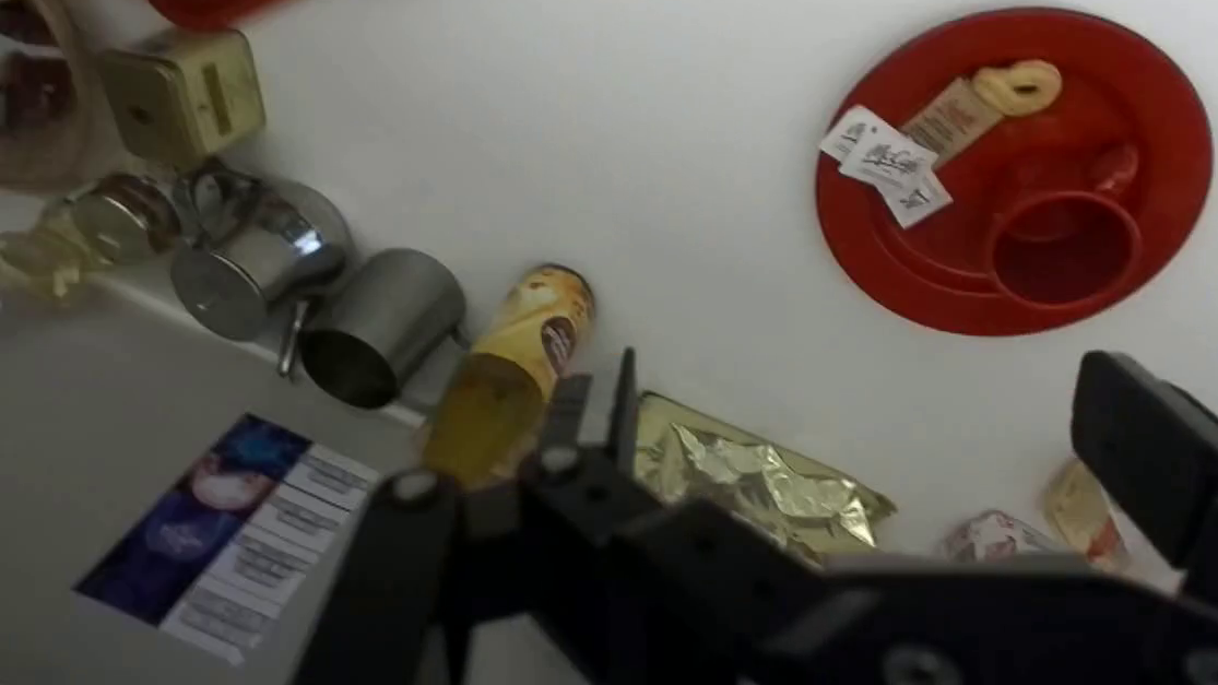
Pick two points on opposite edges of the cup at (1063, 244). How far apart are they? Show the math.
Real size ~ 8.5 cm
Opposite edges: (1063, 190), (1063, 308)
Size in pixels = 308 - 190 = 118 px
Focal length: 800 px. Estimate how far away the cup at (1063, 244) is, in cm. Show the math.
Depth = focal length * real size / size in pixels = 800 * 8.5 / 118 = 57.6 cm
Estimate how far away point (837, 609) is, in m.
0.081
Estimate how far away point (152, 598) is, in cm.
66.3
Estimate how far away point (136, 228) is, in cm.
70.2
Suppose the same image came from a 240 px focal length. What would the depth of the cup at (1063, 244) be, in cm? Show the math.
Depth = focal length * real size / size in pixels = 240 * 8.5 / 118 = 17.3 cm
